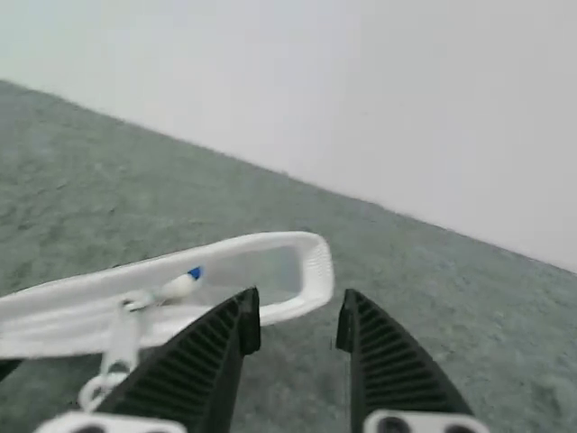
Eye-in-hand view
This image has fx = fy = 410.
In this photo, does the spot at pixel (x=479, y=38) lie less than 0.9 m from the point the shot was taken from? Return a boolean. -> True
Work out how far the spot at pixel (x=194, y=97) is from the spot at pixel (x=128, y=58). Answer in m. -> 0.090 m
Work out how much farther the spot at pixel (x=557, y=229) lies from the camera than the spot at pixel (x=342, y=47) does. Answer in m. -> 0.080 m
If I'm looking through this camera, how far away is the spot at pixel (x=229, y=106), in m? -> 0.525 m
